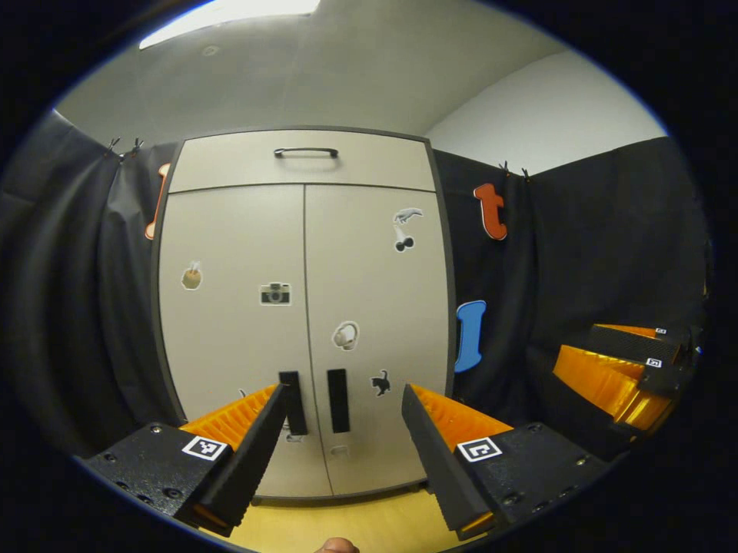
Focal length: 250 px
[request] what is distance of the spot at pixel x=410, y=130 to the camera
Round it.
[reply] 193 cm
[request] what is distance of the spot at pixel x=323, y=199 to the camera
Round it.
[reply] 38 cm
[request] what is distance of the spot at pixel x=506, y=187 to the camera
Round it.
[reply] 94 cm
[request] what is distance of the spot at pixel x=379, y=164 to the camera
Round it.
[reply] 42 cm
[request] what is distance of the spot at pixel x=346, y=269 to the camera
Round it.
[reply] 37 cm
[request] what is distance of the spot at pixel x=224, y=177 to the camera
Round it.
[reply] 33 cm
